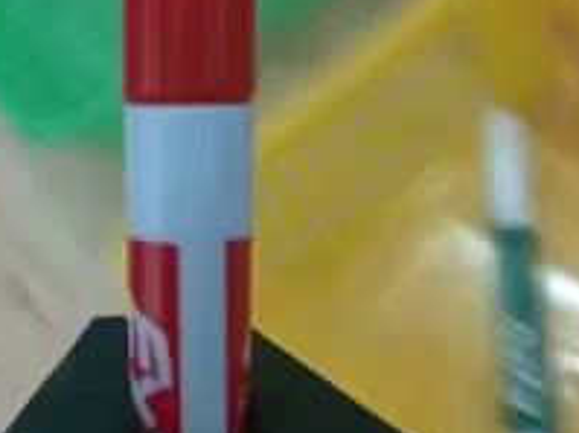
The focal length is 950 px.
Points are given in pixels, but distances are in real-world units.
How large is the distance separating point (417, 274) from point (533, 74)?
55mm

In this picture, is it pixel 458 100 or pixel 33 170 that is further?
pixel 33 170

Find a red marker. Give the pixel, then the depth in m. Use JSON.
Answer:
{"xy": [190, 10], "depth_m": 0.071}

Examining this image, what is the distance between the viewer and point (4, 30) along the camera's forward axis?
0.919ft

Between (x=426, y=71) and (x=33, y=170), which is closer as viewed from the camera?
(x=426, y=71)

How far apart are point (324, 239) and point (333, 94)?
0.05 meters

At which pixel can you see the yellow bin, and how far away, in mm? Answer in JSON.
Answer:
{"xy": [382, 257], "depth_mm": 250}

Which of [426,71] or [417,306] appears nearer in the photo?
[426,71]

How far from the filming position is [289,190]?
0.720 feet

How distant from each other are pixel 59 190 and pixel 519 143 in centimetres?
12.7

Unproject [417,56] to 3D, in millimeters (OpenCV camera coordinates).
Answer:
(26, -35, 213)

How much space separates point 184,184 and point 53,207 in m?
0.21

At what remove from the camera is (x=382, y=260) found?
0.819 ft

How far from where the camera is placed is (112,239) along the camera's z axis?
26.9 cm

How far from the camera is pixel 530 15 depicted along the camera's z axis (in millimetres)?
221

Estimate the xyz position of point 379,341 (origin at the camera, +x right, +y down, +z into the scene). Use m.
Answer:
(0.021, 0.031, 0.244)

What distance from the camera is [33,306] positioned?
0.27m

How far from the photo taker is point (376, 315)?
24.6cm

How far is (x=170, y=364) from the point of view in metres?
0.07
